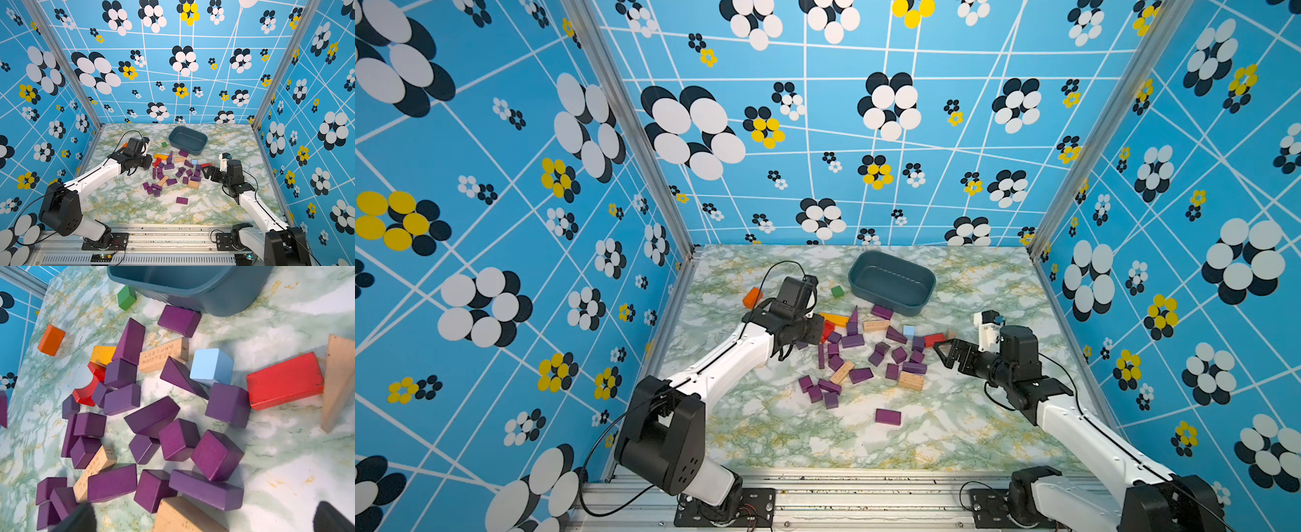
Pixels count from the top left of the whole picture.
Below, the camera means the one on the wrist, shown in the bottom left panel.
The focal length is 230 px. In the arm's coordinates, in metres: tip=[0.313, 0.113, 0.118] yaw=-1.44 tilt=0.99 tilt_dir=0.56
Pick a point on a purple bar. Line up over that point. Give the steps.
Purple bar: pixel (207, 490)
Spot straight below the gripper: (277, 503)
Error right in the image ≈ -0.047 m
Error up in the image ≈ 0.007 m
Image right, in the arm's axes = (cos(yaw), sin(yaw)) = (cos(-1.44), sin(-1.44)) = (0.130, -0.991)
Image up, in the arm's axes = (-sin(yaw), cos(yaw)) = (0.991, 0.130)
Move = error right × image right + error up × image up = -0.047 × (0.130, -0.991) + 0.007 × (0.991, 0.130) = (0.001, 0.047) m
Goal = tip + move = (0.313, 0.113) + (0.001, 0.047) = (0.314, 0.160) m
Distance to move = √(0.001² + 0.047²) = 0.047 m
Lined up already (within 0.02 m)? 0.047 ≥ 0.02, so no
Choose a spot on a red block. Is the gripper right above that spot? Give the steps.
Red block: pixel (284, 381)
Spot straight below the gripper: (277, 503)
Error right in the image ≈ 0.021 m
Error up in the image ≈ 0.087 m
Image right, in the arm's axes = (cos(yaw), sin(yaw)) = (cos(-1.44), sin(-1.44)) = (0.130, -0.991)
Image up, in the arm's axes = (-sin(yaw), cos(yaw)) = (0.991, 0.130)
Move = error right × image right + error up × image up = 0.021 × (0.130, -0.991) + 0.087 × (0.991, 0.130) = (0.089, -0.010) m
Goal = tip + move = (0.313, 0.113) + (0.089, -0.010) = (0.402, 0.103) m
Distance to move = √(0.089² + (-0.010)²) = 0.090 m
Lined up (within 0.02 m)? 0.090 ≥ 0.02, so no
